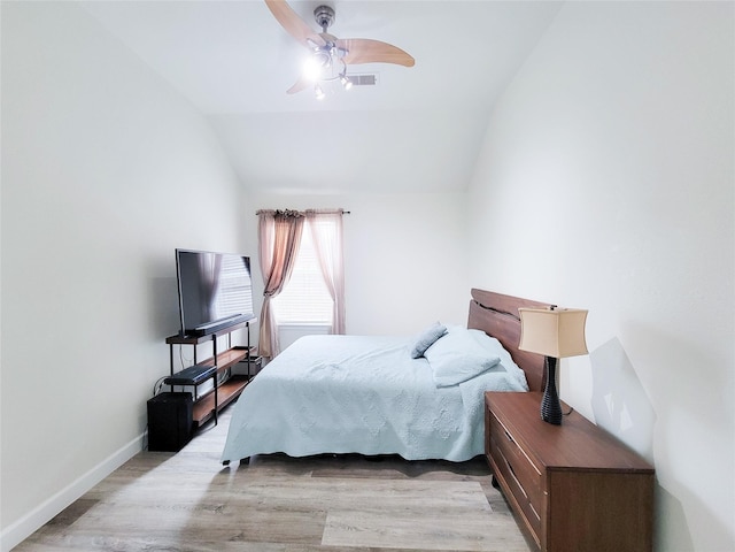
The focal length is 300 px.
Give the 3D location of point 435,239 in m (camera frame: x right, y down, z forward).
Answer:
(0.97, -0.52, 4.20)

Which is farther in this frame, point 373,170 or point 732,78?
point 373,170

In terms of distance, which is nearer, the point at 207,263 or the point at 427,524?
the point at 427,524

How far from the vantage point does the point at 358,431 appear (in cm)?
206

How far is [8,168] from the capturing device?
1515 millimetres

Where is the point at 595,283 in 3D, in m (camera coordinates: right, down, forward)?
(1.23, 0.04, 1.59)

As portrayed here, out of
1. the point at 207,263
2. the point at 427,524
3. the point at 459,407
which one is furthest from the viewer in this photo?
the point at 207,263

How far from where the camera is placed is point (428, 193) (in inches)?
165

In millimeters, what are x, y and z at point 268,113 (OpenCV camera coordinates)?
(-1078, -1764, 3203)

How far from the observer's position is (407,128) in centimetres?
337

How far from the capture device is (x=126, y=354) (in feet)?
7.32

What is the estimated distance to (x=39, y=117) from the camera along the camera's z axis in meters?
1.67

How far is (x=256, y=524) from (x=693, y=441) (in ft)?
6.66

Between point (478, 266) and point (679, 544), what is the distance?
2.80 metres

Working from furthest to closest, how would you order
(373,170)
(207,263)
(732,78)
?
(373,170) → (207,263) → (732,78)

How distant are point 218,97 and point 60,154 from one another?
62.6 inches

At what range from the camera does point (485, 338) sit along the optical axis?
2.52 metres

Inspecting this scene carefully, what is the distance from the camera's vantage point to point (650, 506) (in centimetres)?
118

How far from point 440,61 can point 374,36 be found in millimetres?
590

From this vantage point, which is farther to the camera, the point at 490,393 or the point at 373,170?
the point at 373,170

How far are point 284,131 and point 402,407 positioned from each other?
317 cm

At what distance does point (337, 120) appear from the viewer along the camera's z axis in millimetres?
3297

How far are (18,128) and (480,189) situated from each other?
3769 millimetres
